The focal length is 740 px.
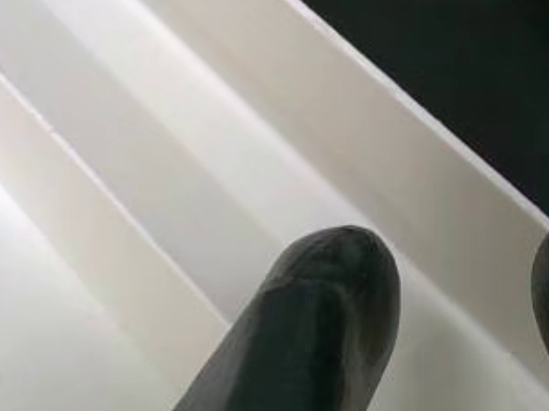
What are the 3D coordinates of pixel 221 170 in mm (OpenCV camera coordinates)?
(-11, -8, 161)

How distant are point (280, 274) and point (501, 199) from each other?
0.061m

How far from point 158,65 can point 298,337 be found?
122 millimetres

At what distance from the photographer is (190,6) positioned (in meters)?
0.183

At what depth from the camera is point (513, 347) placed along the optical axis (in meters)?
0.131

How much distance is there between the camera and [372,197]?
152 mm

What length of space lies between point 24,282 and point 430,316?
0.247 ft

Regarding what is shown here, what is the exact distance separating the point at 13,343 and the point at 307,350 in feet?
0.278

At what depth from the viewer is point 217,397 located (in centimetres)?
6.6

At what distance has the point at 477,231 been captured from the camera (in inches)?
5.26

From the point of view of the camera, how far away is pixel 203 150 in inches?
6.48

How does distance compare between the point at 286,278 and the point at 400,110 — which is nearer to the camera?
the point at 286,278

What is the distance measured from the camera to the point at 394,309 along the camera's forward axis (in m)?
0.100

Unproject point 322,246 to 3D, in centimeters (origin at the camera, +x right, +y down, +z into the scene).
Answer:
(0.6, 0.5, 9.1)

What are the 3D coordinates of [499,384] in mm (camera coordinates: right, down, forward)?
(40, 32, 127)

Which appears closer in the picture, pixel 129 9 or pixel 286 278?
pixel 286 278

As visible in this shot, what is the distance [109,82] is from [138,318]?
62 mm

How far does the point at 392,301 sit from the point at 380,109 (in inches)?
2.43

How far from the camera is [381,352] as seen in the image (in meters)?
0.094

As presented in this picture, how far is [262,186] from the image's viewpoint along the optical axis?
15.9 centimetres
